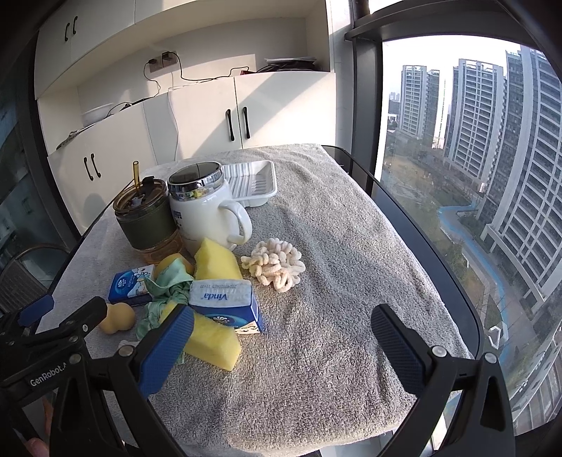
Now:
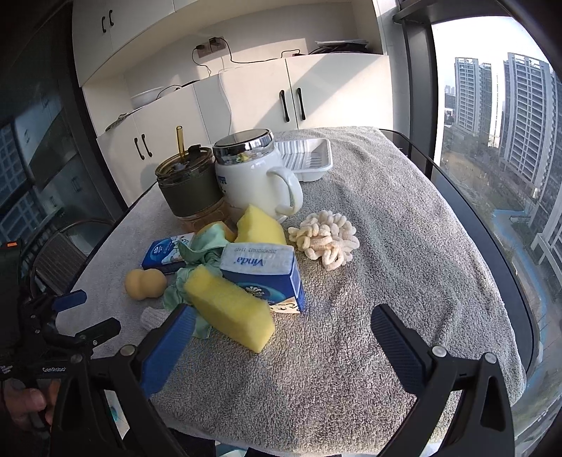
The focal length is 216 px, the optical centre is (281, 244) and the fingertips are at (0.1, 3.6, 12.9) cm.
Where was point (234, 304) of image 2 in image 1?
[206, 333]
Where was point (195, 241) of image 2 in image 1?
[160, 276]
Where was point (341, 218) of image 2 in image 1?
[287, 245]
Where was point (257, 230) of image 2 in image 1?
[216, 264]
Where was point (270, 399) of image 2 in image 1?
[249, 408]
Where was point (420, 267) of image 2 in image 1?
[361, 281]
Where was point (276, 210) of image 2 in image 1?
[227, 240]
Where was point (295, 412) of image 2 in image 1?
[272, 415]
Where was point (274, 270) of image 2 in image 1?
[237, 302]
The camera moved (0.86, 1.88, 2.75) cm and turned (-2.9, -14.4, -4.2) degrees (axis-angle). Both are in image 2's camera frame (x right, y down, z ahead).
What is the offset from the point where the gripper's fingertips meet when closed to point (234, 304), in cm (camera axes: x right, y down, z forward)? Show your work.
Match in image 1: (206, 333)
Lens distortion: too large to triangulate
Depth by eye ≈ 14.3 cm
Right of the camera ≈ -3.3 cm
Down from the camera ≈ 4.2 cm
From the fingertips = (right, down, depth) - fingertips = (-3.3, 4.2, 14.3) - (0.1, 3.6, 12.9) = (-3.4, 0.6, 1.4) cm
Would the fingertips close on that exact spot? maybe
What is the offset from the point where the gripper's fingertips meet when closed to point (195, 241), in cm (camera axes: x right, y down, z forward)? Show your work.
Match in image 1: (160, 276)
Lens distortion: too large to triangulate
Depth by eye ≈ 20.3 cm
Right of the camera ≈ -8.6 cm
Down from the camera ≈ -0.3 cm
From the fingertips = (right, down, depth) - fingertips = (-8.6, -0.3, 20.3) - (0.1, 3.6, 12.9) = (-8.7, -3.9, 7.4) cm
Would the fingertips close on that exact spot? no
